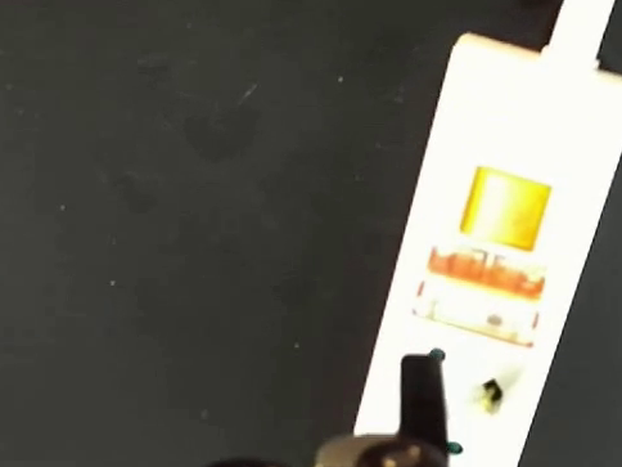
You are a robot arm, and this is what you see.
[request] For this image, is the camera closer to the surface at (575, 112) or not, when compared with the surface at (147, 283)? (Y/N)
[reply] Y
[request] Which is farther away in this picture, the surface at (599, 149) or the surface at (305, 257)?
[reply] the surface at (305, 257)
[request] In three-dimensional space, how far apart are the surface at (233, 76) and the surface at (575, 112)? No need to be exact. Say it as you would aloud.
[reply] eleven centimetres
